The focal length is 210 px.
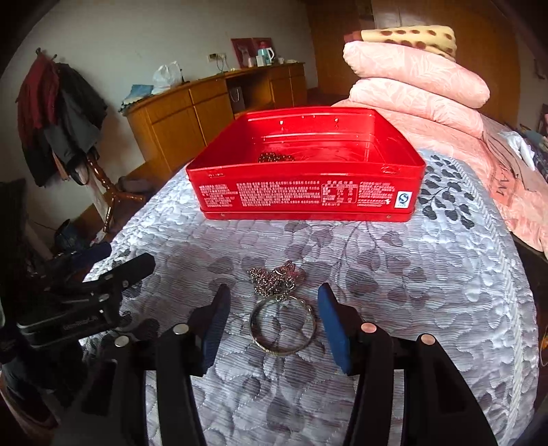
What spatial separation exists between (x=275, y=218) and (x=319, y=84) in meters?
4.260

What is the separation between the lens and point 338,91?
3118 mm

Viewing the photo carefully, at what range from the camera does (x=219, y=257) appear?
205 millimetres

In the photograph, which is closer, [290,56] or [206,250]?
[206,250]

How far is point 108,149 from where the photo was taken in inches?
49.71

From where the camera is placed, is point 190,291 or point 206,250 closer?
point 190,291

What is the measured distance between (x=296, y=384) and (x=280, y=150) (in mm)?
354

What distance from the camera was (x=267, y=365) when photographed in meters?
0.127

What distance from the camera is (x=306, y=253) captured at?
0.631 feet

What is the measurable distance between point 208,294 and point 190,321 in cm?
9.7

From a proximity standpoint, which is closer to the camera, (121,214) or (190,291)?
(190,291)

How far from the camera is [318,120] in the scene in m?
0.340

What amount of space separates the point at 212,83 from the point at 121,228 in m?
1.338

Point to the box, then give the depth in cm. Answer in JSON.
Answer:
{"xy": [305, 192], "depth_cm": 19.6}

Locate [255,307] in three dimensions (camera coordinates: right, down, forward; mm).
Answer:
(-15, 59, 161)

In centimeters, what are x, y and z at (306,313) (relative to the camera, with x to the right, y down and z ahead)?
(2.5, 6.0, 15.2)

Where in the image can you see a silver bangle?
[283,326]

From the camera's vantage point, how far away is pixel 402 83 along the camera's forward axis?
572 millimetres

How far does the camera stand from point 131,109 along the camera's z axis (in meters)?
1.065

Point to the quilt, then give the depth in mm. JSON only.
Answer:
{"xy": [411, 292], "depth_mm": 146}
